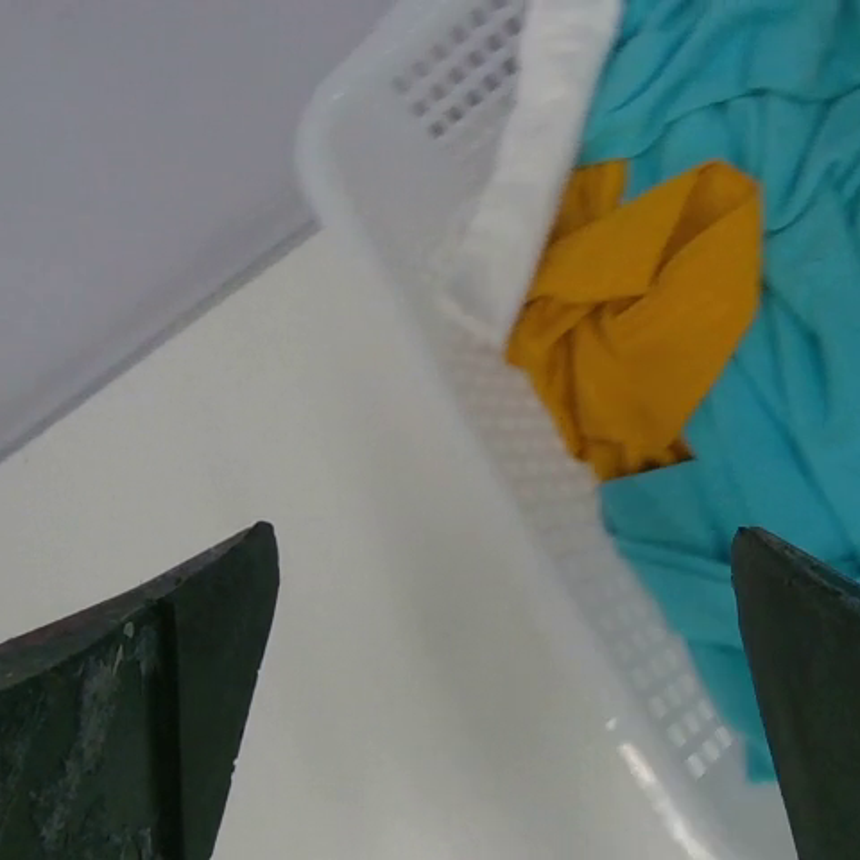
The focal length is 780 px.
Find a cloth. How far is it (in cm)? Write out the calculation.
Location: (636, 314)
Edge pixels: (583, 459), (690, 170)
Size in the image = √((690 − 583)² + (459 − 170)²) = 308 px
Physical size ≈ 11.5 cm
Distance from the camera = focal length × physical size / size in the image = 780 × 11.5 / 308 = 29.1 cm
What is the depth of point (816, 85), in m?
0.272
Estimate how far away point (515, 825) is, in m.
0.351
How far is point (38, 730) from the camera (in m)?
0.074
